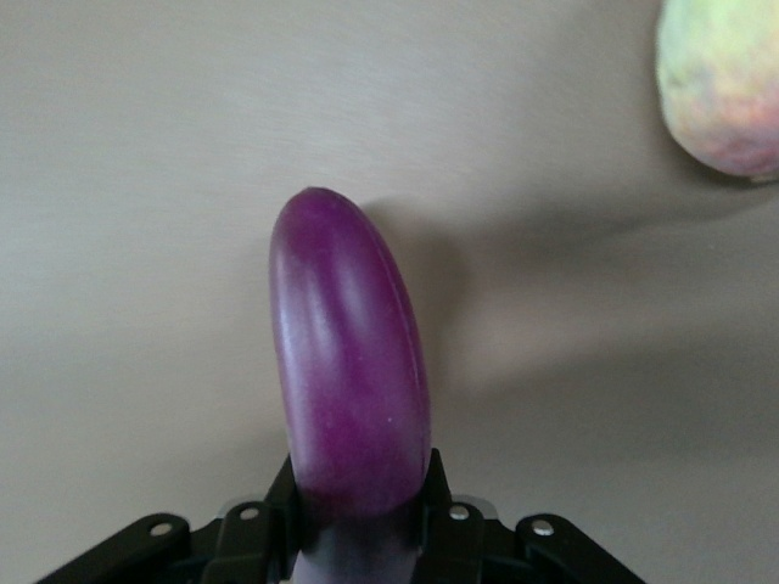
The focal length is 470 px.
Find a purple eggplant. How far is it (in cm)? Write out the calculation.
Location: (345, 327)
Opposite edges: (283, 392), (425, 379)
Size in the image = sqrt((425 - 283)^2 + (392 - 379)^2) = 143 px
True size: about 3.4 cm
Distance = focal length * true size / size in the image = 470 * 3.4 / 143 = 11.2 cm
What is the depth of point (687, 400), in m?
0.15
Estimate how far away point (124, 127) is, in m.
0.16
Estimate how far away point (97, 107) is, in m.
0.16
